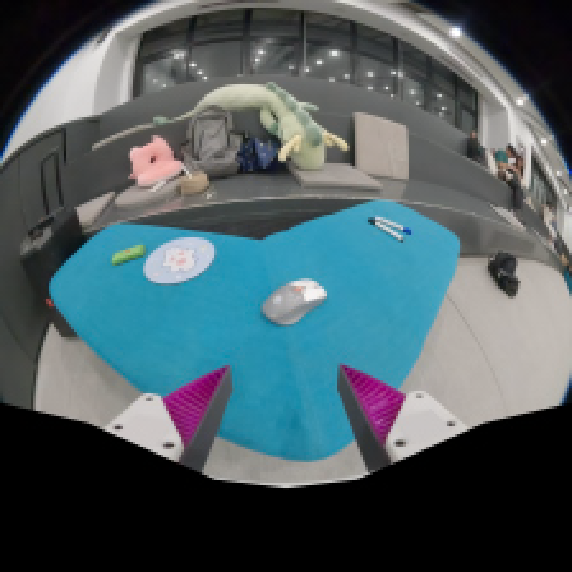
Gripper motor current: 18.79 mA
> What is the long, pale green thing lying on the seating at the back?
It is a large plush toy that looks like a dragon.
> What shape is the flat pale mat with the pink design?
Round
> what's the gap in depth from the teal mat at <243, 346> to the point at <246, 236>
approximately 58.7 cm
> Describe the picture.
A gripper with magenta-lined fingers faces a blue surface holding a computer mouse, a round pale mat, pens and a green item, with tiered seating, bags and plush toys behind.
> the round white disc at <180, 259> further than 74 cm from cam
no
> Give the depth of the mouse at <294, 302> relative to the camera.
approximately 38.6 cm
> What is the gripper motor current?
18.79 mA
